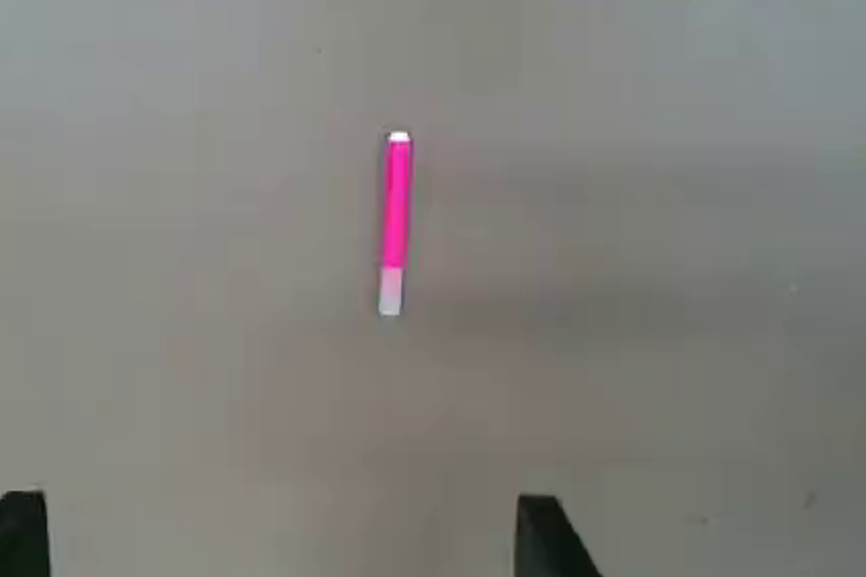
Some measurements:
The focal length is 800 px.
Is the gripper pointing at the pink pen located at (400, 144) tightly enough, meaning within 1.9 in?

no

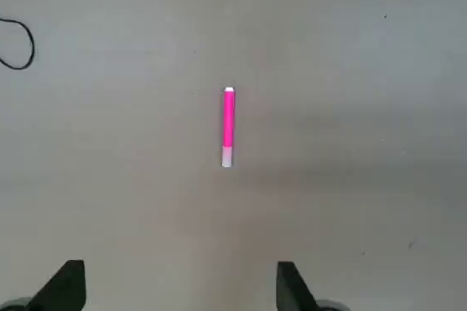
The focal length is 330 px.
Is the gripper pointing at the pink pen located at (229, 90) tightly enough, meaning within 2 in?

no

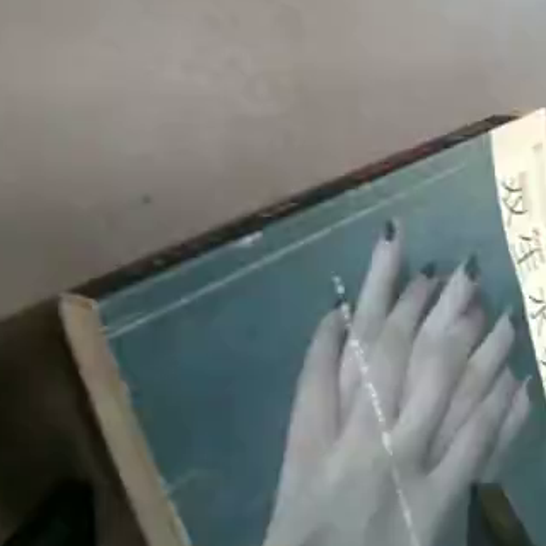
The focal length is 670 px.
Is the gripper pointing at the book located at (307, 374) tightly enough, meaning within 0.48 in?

no

